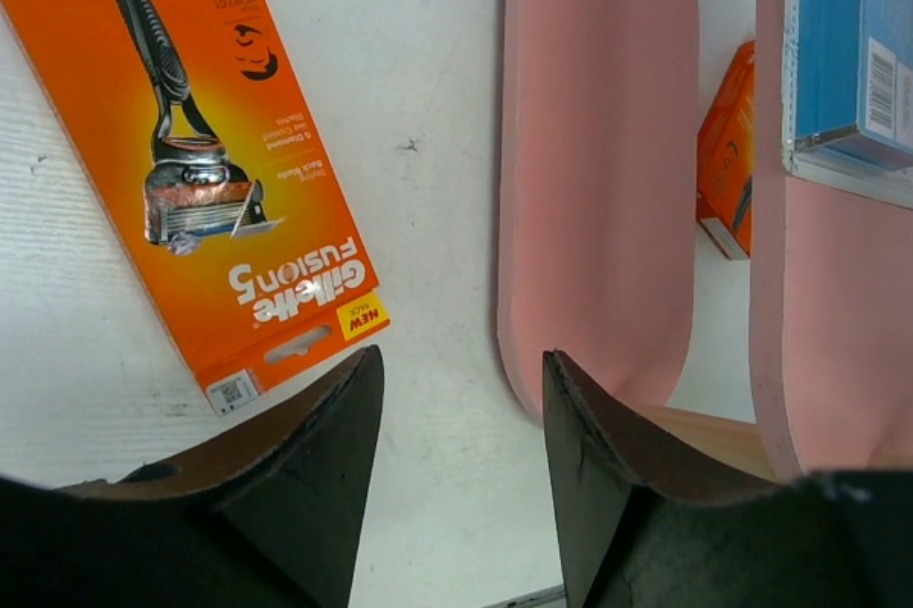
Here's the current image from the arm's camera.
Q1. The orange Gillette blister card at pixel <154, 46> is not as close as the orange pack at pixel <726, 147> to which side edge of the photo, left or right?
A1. right

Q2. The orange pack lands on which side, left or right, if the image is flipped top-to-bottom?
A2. right

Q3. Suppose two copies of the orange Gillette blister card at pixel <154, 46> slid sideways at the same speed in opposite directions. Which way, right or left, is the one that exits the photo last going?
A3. right

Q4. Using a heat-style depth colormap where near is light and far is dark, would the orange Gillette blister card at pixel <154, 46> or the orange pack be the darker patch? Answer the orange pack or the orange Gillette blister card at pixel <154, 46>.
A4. the orange pack

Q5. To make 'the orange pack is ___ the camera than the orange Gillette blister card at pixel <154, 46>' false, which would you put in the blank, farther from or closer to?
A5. closer to

